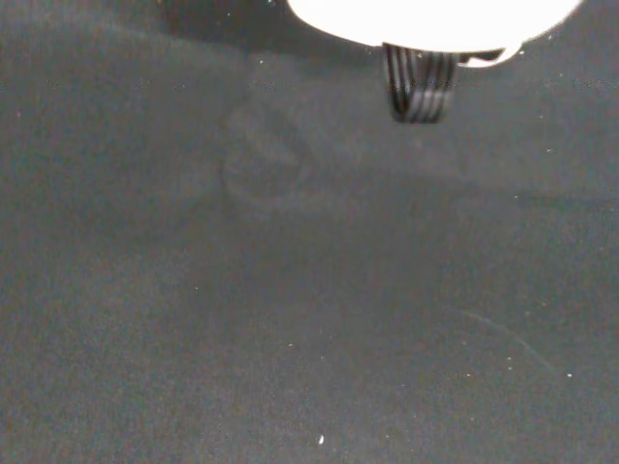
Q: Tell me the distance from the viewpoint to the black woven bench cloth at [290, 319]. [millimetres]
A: Approximately 259 mm.
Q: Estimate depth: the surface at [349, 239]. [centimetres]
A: Approximately 26.7 cm.
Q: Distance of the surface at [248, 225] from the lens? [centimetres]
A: Approximately 26.1 cm.
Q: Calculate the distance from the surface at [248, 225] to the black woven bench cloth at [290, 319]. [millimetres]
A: Approximately 46 mm.
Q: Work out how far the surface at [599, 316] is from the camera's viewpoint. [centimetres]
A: Approximately 28.0 cm.
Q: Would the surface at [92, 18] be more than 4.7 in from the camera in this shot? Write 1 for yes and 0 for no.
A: 1
